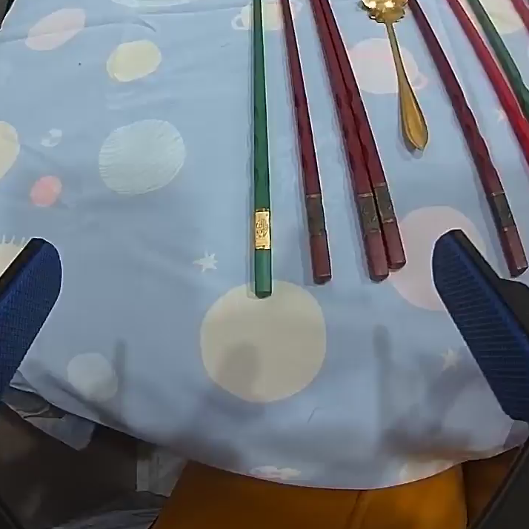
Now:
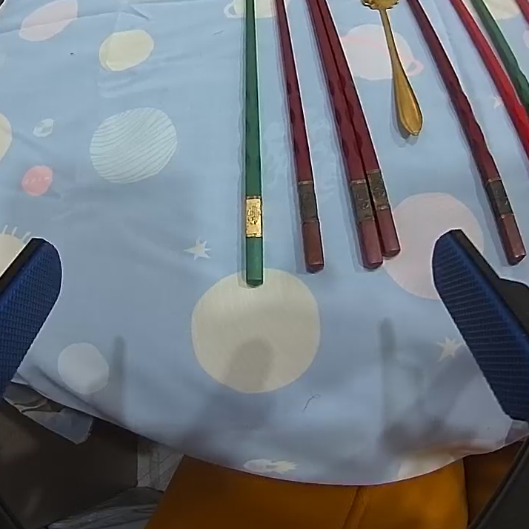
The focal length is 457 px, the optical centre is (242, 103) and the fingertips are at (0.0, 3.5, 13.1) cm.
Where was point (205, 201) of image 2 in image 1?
[212, 214]
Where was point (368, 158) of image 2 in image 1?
[375, 172]
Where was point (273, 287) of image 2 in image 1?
[280, 298]
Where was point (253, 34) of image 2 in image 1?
[260, 46]
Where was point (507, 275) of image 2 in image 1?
[507, 278]
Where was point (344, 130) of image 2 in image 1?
[351, 143]
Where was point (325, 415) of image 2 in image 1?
[325, 419]
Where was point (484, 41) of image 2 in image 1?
[488, 55]
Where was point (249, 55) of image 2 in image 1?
[256, 68]
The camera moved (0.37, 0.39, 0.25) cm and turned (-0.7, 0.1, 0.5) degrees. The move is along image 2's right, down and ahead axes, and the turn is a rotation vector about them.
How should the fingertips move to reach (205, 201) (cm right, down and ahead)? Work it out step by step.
In image 1: (212, 214)
Lens distortion: small
Corrected for the turn = (212, 214) rotated by (0.7, -0.1, -0.5) degrees = (212, 208)
Disparity in x = 212 - 205 = 7 px, too small to triangulate
Estimated depth ≈ 20.7 cm
Right of the camera = (x - centre x) * depth / focal length = (205 - 242) * 20.7 / 457 = -1.7 cm
Down from the camera = (y - centre y) * depth / focal length = (201 - 103) * 20.7 / 457 = 4.4 cm
From the fingertips = (right, down, depth) - fingertips = (-1.7, 4.4, 20.7) - (0.0, 3.5, 13.1) = (-1.7, 0.9, 7.6) cm
Between the fingers? no
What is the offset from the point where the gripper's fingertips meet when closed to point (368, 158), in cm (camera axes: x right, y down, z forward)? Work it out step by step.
In image 1: (375, 172)
Lens distortion: small
Corrected for the turn = (375, 172) rotated by (0.7, -0.1, -0.5) degrees = (374, 165)
Disparity in y = 165 - 158 = 7 px, too small to triangulate
Estimated depth ≈ 20.2 cm
Right of the camera = (x - centre x) * depth / focal length = (368 - 242) * 20.2 / 457 = 5.6 cm
Down from the camera = (y - centre y) * depth / focal length = (158 - 103) * 20.2 / 457 = 2.4 cm
From the fingertips = (right, down, depth) - fingertips = (5.6, 2.4, 20.2) - (0.0, 3.5, 13.1) = (5.6, -1.1, 7.1) cm
Between the fingers? no
